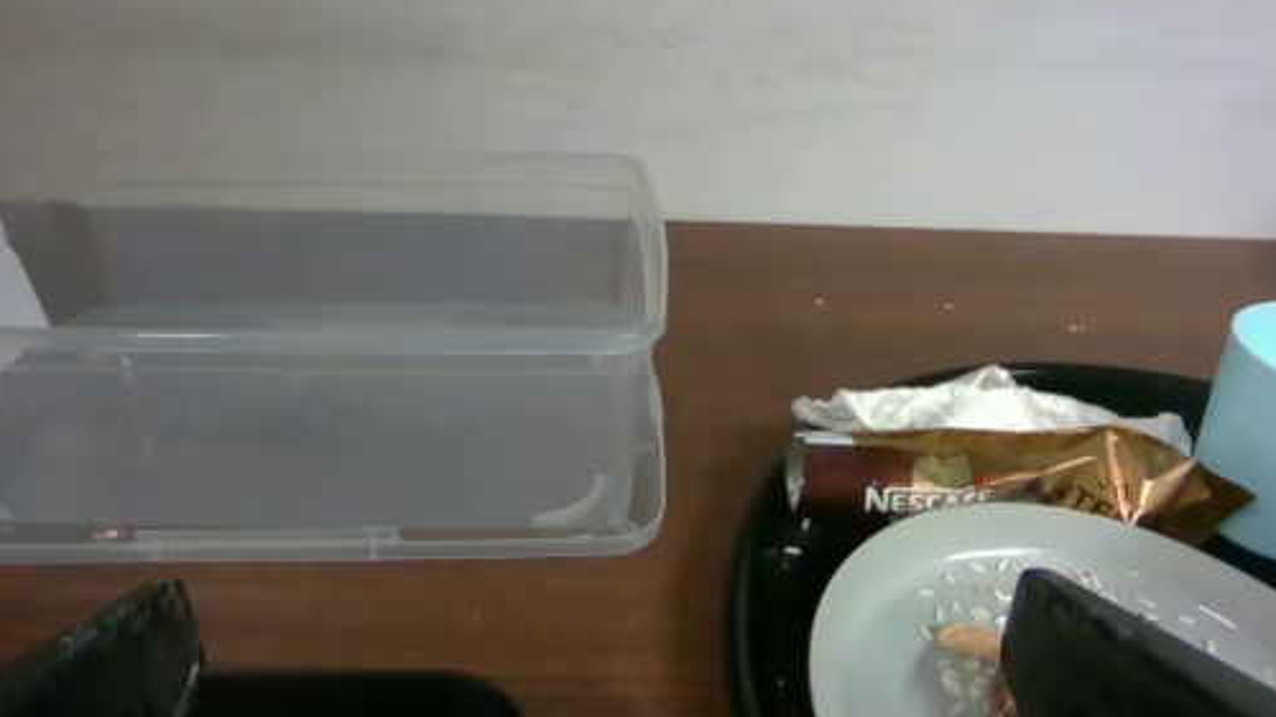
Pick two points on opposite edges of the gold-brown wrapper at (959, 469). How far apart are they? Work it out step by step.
Actual span: about 17.8 cm
Edges: (789, 457), (1247, 491)
Span in pixels = sqrt((1247 - 789)^2 + (491 - 457)^2) = 459 px
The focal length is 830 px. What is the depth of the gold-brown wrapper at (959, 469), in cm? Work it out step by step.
Depth = focal length * actual span / span in pixels = 830 * 17.8 / 459 = 32.2 cm
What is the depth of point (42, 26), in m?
0.593
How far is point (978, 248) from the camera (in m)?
0.589
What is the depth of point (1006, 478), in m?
0.324
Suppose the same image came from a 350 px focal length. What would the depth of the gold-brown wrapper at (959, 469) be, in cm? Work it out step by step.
Depth = focal length * actual span / span in pixels = 350 * 17.8 / 459 = 13.6 cm
